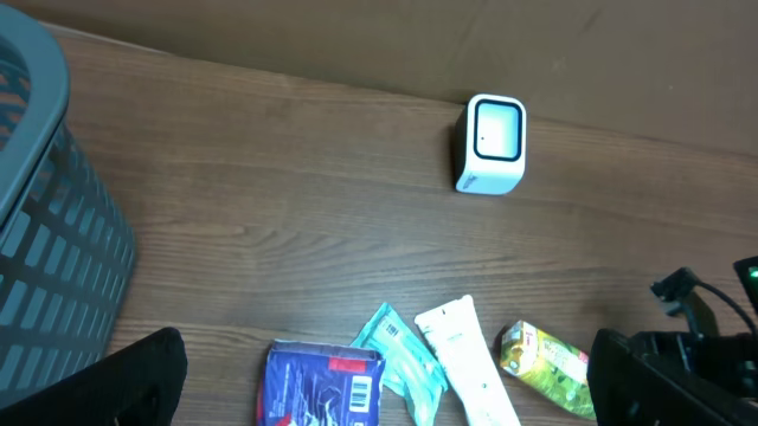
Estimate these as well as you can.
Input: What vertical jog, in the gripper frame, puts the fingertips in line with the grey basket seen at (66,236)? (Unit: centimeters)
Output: For the arm to point straight at the grey basket seen at (66,236), its up/down shift in the gripper's own frame is 6.5 centimeters down.
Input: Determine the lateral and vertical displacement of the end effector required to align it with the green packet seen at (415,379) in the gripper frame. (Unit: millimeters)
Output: Shift 39 millimeters to the right and 286 millimeters down.
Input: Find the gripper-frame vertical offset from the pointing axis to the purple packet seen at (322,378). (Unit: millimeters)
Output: Shift 242 millimeters down.
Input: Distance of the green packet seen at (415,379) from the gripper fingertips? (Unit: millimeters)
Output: It measures 373 millimeters.
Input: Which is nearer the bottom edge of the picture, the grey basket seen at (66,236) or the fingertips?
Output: The fingertips are closer to the bottom edge than the grey basket seen at (66,236).
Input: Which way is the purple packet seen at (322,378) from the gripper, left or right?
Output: Hmm, left.
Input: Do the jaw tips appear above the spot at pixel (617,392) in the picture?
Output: Yes.
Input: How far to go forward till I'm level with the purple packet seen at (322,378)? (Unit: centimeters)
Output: Estimated 20.0 centimeters.
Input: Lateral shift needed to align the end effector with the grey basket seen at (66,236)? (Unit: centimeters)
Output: It's 23.0 centimeters to the left.
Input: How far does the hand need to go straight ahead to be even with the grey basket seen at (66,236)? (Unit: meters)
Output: Something like 0.172 meters.
